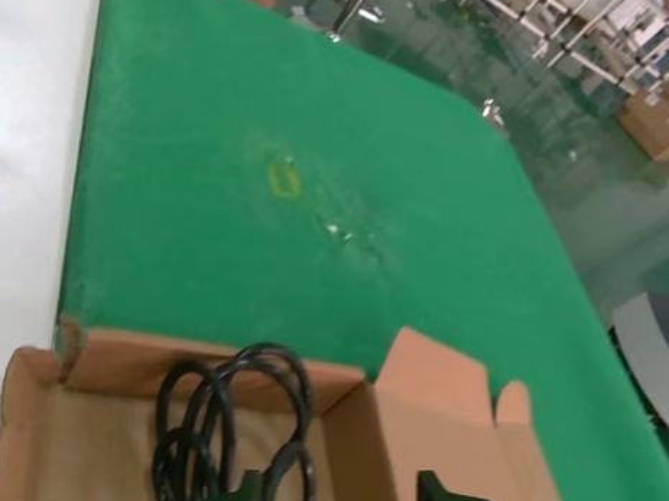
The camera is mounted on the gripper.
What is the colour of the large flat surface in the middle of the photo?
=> The large flat surface is green.
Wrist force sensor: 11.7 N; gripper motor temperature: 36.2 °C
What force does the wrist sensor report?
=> The wrist sensor reports a force of 11.7 N.
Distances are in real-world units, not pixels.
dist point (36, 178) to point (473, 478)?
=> Roughly 38.1 cm
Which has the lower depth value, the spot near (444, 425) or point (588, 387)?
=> The spot near (444, 425)
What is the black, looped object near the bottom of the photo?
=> It is a coiled black cable.
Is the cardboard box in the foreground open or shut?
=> It is open.
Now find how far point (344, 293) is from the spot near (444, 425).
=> Roughly 13.2 cm
